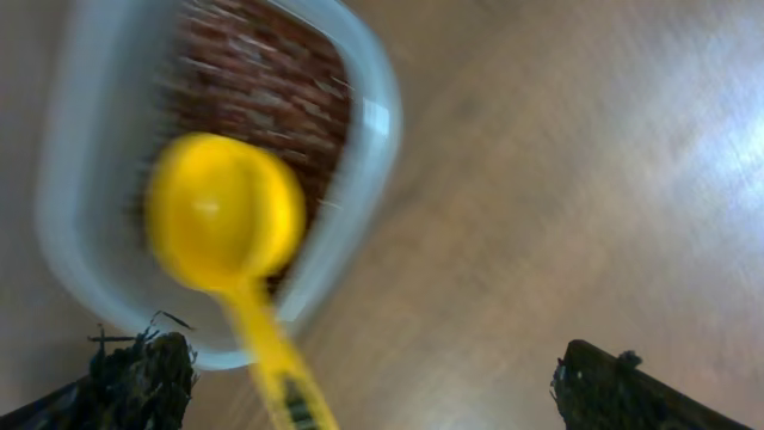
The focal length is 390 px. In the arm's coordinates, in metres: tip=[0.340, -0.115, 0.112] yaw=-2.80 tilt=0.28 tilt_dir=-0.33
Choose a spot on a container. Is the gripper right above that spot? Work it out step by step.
Container: at (108, 270)
Going straight down, the gripper lands at: (428, 224)
Offset right in the image ≈ -0.141 m
Offset up in the image ≈ -0.014 m
Image right, in the arm's axes = (cos(yaw), sin(yaw)) = (cos(-2.80), sin(-2.80)) = (-0.942, -0.335)
Image up, in the arm's axes = (-sin(yaw), cos(yaw)) = (0.335, -0.942)
Move = offset right × image right + offset up × image up = -0.141 × (-0.942, -0.335) + (-0.014) × (0.335, -0.942) = (0.128, 0.060) m
Target = tip + move = (0.340, -0.115) + (0.128, 0.060) = (0.468, -0.055) m
Length of the move = √(0.128² + 0.060²) = 0.141 m
Lined up (within 0.02 m)? 0.141 ≥ 0.02, so no
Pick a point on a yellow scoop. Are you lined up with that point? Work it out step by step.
Yellow scoop: at (223, 203)
Going straight down, the gripper lands at: (428, 224)
Offset right in the image ≈ -0.082 m
Offset up in the image ≈ 0.020 m
Image right, in the arm's axes = (cos(yaw), sin(yaw)) = (cos(-2.80), sin(-2.80)) = (-0.942, -0.335)
Image up, in the arm's axes = (-sin(yaw), cos(yaw)) = (0.335, -0.942)
Move = offset right × image right + offset up × image up = -0.082 × (-0.942, -0.335) + 0.020 × (0.335, -0.942) = (0.084, 0.009) m
Target = tip + move = (0.340, -0.115) + (0.084, 0.009) = (0.424, -0.106) m
Length of the move = √(0.084² + 0.009²) = 0.084 m
Lined up (within 0.02 m)? 0.084 ≥ 0.02, so no
